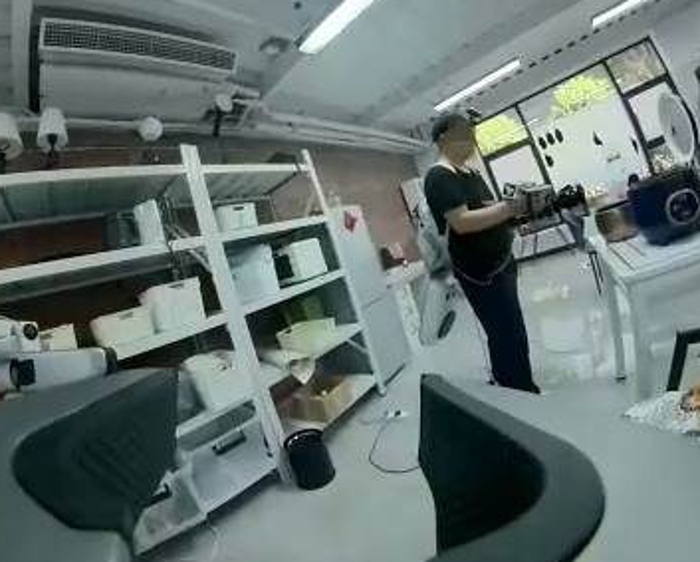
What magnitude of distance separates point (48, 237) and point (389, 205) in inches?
160.31

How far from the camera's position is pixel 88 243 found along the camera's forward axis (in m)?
1.459

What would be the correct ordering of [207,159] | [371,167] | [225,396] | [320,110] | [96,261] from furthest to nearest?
[371,167], [320,110], [207,159], [225,396], [96,261]

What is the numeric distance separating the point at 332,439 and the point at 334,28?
2.665 m

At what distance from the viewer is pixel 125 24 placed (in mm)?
1120

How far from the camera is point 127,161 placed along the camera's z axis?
171.2cm

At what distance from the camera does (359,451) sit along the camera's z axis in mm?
1727

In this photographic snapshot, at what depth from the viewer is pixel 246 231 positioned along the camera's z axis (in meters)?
1.653

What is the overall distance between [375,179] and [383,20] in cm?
234.3

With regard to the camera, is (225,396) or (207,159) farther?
(207,159)

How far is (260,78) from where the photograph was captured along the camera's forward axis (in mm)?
2261

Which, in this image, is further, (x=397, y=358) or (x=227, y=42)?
(x=397, y=358)

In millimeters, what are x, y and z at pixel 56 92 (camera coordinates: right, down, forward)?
(-1749, -1098, 1056)

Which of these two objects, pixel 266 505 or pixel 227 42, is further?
pixel 227 42

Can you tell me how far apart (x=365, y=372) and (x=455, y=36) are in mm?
3461

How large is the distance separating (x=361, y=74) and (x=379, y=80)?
0.353m

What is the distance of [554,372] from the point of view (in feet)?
6.018

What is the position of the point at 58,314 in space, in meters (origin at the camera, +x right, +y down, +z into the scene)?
(-1.686, 0.273, 1.291)

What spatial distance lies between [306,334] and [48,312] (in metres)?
1.615

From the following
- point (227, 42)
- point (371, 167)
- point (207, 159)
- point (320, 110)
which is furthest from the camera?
point (371, 167)

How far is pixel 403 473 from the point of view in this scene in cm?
144.5

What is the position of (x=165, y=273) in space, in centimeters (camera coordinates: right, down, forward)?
(-126.3, -2.4, 183.7)

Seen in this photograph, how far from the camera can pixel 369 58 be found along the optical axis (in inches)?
101.64
